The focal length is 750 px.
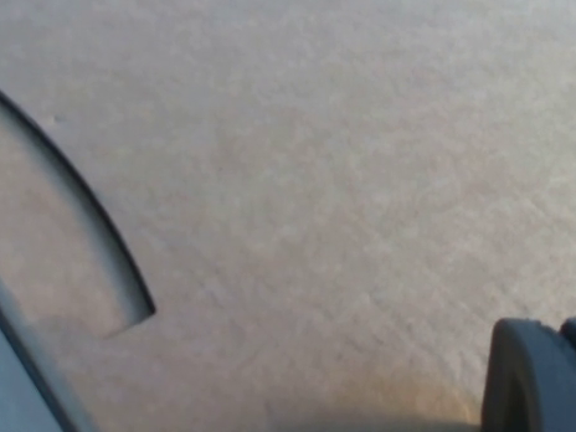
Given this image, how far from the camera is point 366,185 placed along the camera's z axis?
0.501 feet

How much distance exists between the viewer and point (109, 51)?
15.9 cm

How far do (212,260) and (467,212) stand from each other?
0.179 ft

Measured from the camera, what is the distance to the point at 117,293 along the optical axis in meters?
0.123

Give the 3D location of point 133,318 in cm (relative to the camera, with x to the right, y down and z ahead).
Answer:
(-2.5, 1.7, 12.0)

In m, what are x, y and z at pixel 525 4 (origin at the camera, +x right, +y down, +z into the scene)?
(0.067, -0.060, 0.216)

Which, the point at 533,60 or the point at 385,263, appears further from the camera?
the point at 533,60

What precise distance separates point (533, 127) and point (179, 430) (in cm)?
11.0

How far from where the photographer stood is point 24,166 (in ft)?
0.449

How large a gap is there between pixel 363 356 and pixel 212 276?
29 mm

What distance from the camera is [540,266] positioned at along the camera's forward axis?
0.485 ft

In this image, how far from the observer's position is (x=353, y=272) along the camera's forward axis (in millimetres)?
137

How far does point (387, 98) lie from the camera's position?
17.2cm

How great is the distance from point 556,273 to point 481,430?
4.0cm

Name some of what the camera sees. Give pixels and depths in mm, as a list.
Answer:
- cardboard panel (306,132): 158 mm

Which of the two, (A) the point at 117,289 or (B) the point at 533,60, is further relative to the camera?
(B) the point at 533,60

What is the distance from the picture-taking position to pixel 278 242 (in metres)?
0.138
